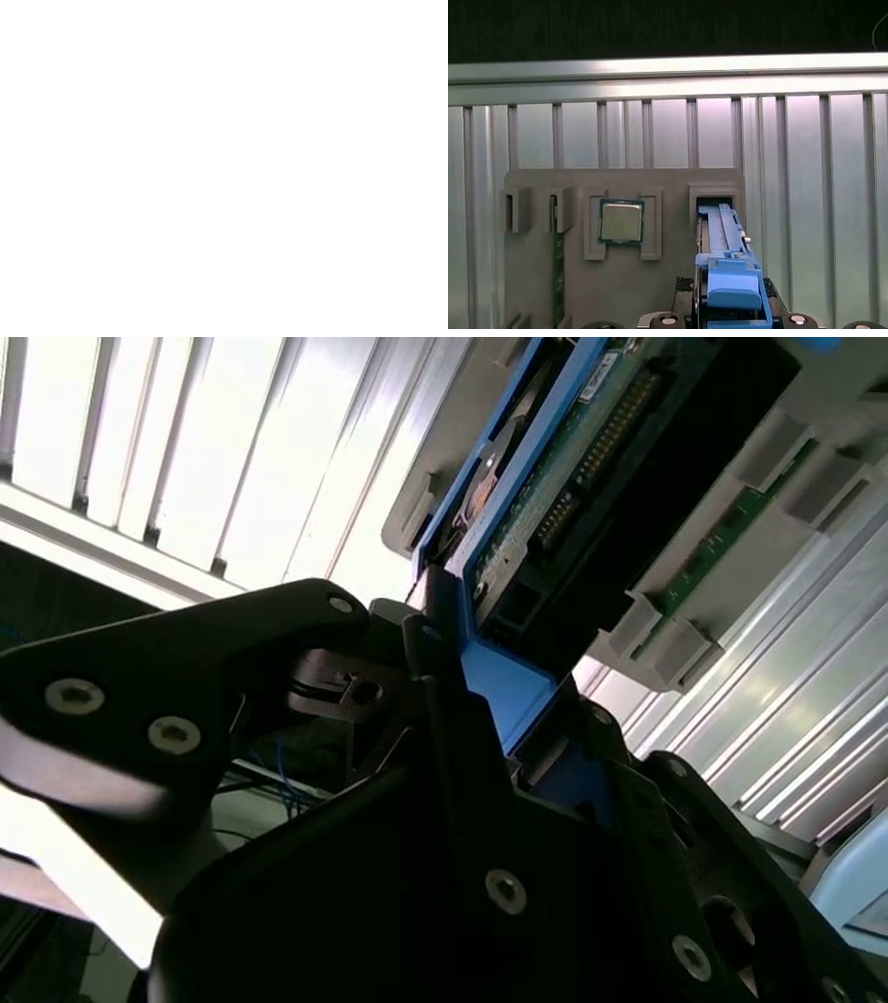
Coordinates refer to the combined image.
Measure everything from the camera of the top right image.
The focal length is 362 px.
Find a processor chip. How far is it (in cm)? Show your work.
Pixel: (621, 222)
Edges: (598, 221), (643, 223)
Size in pixels = √((643 - 598)² + (223 - 221)²) = 45 px
Actual size ≈ 3.7 cm
Distance = focal length × actual size / size in pixels = 362 × 3.7 / 45 = 29.8 cm
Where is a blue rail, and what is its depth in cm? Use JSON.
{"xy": [727, 274], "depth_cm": 13.4}
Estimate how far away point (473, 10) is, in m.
1.113
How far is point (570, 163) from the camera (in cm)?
31.6
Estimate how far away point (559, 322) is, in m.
0.294
